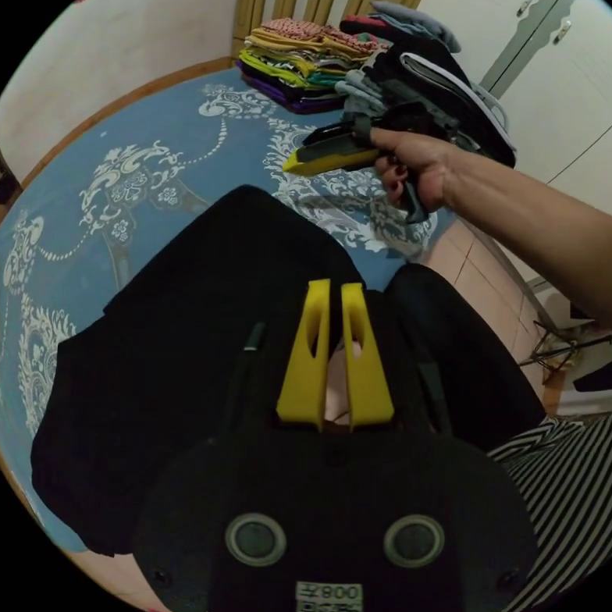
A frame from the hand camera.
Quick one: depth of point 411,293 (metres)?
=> about 0.399 m
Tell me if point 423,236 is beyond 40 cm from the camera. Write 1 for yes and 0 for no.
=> 1
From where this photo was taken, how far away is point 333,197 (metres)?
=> about 0.490 m
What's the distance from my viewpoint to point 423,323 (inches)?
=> about 14.3 in
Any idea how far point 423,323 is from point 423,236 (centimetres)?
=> about 27.0 cm
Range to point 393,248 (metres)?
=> about 0.462 m
